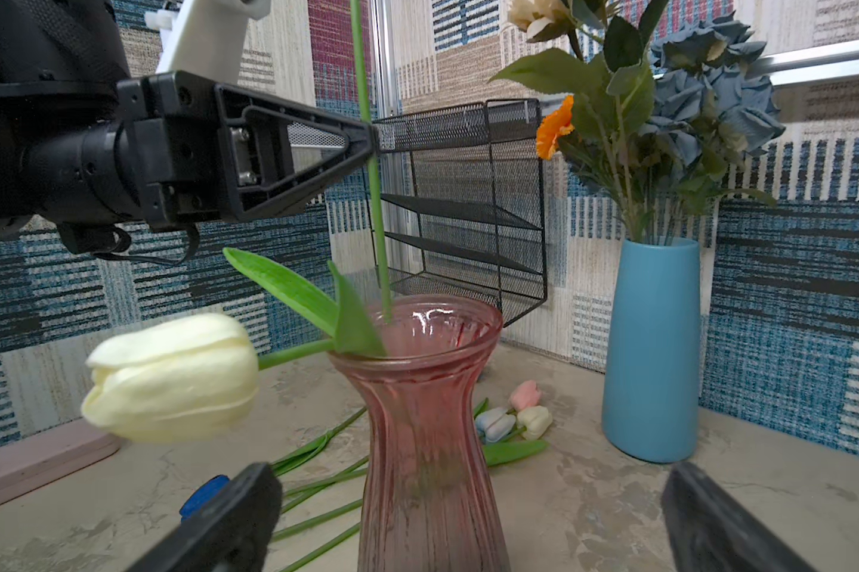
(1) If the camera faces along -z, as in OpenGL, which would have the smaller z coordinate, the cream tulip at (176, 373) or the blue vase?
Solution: The blue vase.
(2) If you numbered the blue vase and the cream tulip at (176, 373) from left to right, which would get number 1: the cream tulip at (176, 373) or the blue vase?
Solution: The cream tulip.
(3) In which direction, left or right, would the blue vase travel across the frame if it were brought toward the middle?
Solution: Left.
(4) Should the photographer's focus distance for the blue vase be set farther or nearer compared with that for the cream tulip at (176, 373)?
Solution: Farther.
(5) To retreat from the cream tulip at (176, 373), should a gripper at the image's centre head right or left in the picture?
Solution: Right.
